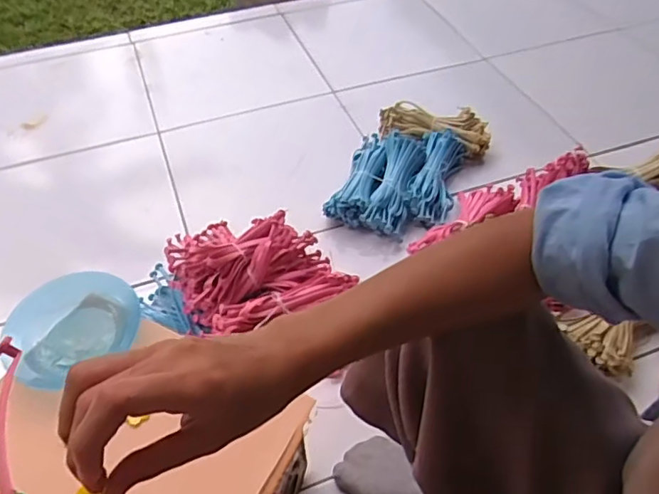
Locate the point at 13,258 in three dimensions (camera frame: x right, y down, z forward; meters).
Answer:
(-1.200, 0.045, 2.105)

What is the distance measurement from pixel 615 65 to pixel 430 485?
1123mm

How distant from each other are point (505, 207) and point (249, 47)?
31.28 inches

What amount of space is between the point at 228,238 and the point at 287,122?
15.99 inches

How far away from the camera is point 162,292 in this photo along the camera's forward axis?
851mm

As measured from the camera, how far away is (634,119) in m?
1.251

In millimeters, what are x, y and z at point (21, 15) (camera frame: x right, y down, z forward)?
(-1027, -773, 1847)

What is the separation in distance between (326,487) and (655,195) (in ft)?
1.727

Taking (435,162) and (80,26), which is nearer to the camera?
(435,162)

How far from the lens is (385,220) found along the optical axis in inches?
35.81

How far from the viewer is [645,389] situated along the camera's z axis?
29.13 inches

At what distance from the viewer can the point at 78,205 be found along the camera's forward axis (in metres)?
2.107

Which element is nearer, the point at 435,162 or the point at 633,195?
the point at 633,195

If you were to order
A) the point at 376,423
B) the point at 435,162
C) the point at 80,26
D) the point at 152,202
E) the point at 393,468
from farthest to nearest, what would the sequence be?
the point at 152,202 > the point at 80,26 > the point at 435,162 > the point at 393,468 > the point at 376,423

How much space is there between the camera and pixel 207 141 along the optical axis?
47.93 inches

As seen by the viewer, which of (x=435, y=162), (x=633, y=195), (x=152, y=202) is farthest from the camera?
(x=152, y=202)

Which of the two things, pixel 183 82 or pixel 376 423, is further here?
pixel 183 82

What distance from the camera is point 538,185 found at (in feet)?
3.046

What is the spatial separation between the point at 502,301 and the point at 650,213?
100 mm

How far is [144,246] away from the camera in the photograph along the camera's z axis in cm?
229.4

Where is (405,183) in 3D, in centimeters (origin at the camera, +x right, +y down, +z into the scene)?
(12.9, -10.8, 94.2)

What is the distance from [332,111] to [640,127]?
70.8 centimetres

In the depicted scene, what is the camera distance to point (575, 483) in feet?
1.268
